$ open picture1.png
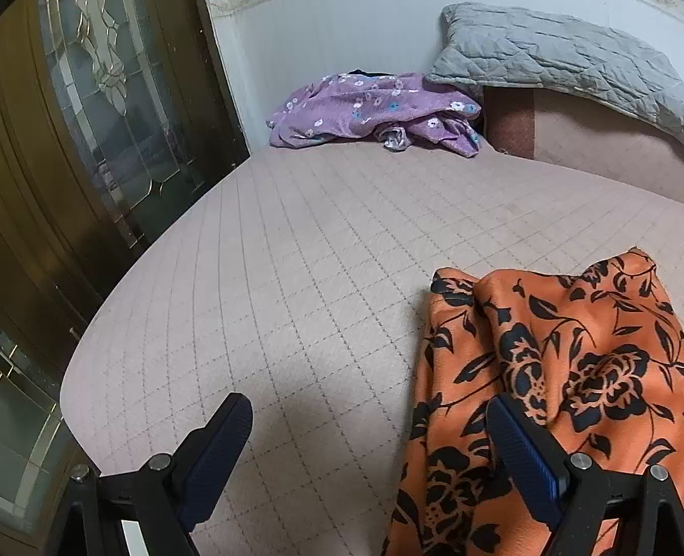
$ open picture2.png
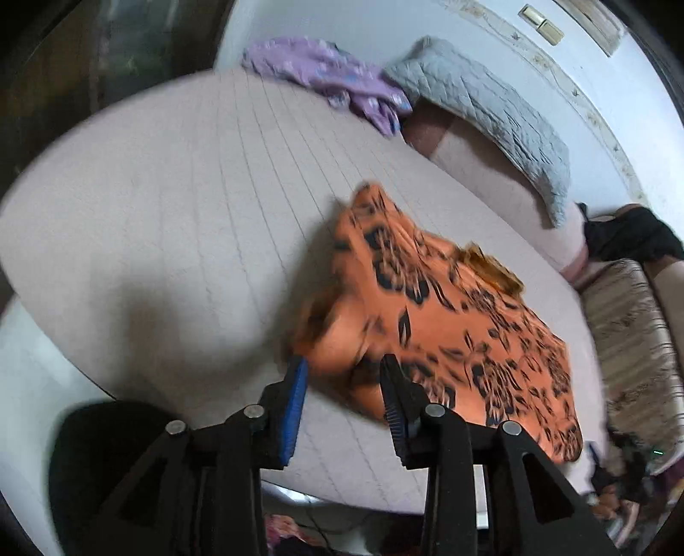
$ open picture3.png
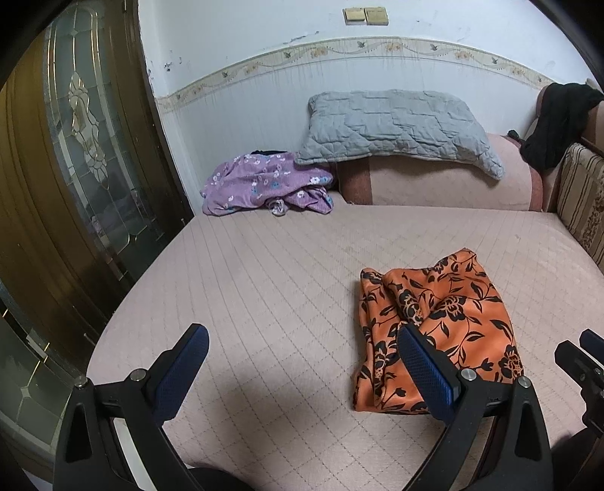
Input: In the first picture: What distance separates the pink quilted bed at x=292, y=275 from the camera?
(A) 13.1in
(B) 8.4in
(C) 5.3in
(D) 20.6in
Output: A
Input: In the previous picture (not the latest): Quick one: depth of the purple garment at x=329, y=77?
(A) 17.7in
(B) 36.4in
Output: A
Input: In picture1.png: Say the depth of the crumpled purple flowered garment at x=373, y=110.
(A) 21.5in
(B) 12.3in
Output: A
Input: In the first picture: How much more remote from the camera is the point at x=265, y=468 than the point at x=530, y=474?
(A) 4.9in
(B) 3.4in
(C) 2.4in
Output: A
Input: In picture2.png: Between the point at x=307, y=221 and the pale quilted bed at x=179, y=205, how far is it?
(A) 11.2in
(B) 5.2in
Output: B
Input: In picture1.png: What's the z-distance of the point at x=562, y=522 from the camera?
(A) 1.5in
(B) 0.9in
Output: A
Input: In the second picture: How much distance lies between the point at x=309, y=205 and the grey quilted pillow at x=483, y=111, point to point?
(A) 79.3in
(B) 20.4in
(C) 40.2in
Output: B
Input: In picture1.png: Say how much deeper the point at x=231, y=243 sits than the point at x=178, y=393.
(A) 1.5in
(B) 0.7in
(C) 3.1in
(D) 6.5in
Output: D
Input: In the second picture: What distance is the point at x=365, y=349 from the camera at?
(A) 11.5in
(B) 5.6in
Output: B
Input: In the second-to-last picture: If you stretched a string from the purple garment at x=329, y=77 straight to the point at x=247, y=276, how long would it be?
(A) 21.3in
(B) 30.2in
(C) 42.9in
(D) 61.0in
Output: A
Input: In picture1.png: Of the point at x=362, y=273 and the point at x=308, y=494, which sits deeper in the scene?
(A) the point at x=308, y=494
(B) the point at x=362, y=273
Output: B
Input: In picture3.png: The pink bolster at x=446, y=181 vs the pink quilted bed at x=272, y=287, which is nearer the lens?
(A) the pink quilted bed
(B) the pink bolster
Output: A
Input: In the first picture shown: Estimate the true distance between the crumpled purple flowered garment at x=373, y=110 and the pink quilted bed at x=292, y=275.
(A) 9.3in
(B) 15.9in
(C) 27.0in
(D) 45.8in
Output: B
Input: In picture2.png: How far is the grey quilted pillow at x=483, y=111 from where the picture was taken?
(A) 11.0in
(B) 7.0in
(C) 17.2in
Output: C
